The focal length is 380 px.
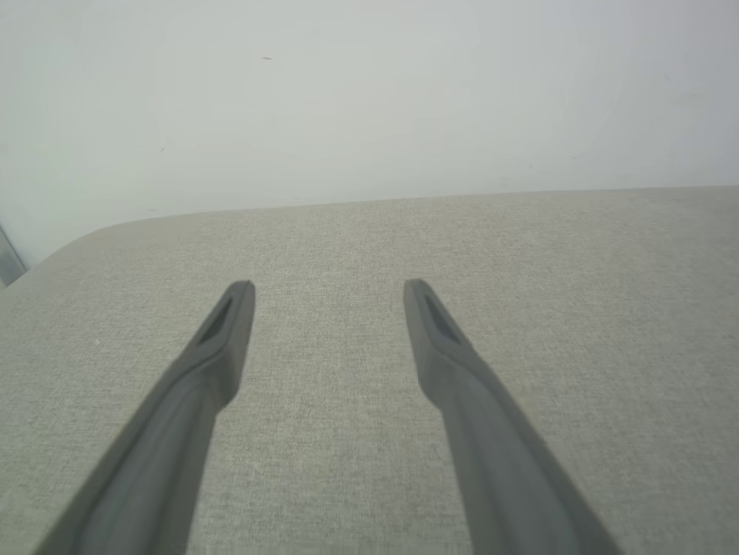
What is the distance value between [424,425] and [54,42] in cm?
75.4

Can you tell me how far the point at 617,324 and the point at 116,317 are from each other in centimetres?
37.3

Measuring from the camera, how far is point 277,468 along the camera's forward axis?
0.630ft

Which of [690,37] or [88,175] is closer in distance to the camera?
[690,37]

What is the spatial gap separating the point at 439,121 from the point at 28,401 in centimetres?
59.9

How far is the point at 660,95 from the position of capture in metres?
0.578

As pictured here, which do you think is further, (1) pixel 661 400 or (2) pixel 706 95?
(2) pixel 706 95

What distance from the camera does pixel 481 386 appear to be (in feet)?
0.236

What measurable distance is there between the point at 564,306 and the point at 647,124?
0.521 meters

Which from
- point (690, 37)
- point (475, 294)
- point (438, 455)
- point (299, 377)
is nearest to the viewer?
point (438, 455)

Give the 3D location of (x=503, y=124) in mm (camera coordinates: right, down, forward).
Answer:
(213, -244, 600)

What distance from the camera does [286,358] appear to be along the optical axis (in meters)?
0.247

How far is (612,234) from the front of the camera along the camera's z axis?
352 mm

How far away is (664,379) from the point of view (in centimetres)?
22.1

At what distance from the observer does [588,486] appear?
18.0 cm

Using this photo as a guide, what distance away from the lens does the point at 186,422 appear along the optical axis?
0.069 metres

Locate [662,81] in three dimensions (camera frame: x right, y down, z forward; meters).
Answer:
(0.444, -0.297, 0.566)

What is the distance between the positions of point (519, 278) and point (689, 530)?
0.176 meters

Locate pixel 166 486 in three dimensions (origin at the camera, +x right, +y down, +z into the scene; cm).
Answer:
(-3.4, 3.5, 6.1)

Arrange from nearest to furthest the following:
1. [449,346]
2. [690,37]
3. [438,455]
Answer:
[449,346] → [438,455] → [690,37]

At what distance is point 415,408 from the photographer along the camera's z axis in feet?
0.708

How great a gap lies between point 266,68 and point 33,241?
640mm

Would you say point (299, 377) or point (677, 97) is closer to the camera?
point (299, 377)
